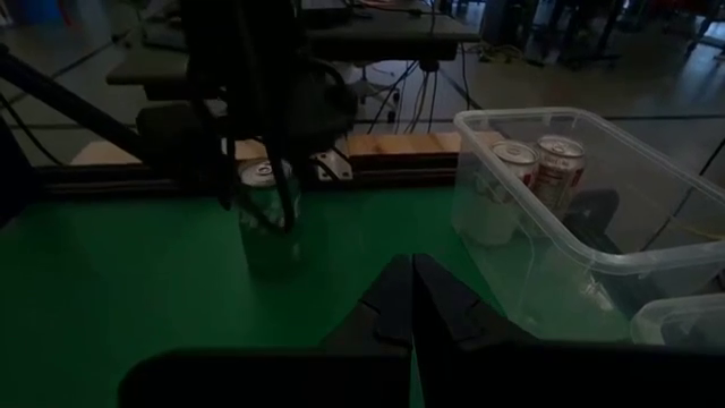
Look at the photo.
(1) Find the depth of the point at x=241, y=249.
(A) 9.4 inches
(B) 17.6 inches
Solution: B
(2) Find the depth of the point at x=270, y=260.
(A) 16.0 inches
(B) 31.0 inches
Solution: A
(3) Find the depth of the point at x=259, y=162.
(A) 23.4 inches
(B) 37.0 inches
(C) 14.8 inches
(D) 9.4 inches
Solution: C
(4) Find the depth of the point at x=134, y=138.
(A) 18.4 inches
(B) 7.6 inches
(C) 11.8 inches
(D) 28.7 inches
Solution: A
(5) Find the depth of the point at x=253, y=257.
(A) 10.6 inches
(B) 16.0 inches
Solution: B
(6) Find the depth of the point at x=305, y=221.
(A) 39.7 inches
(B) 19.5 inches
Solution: B
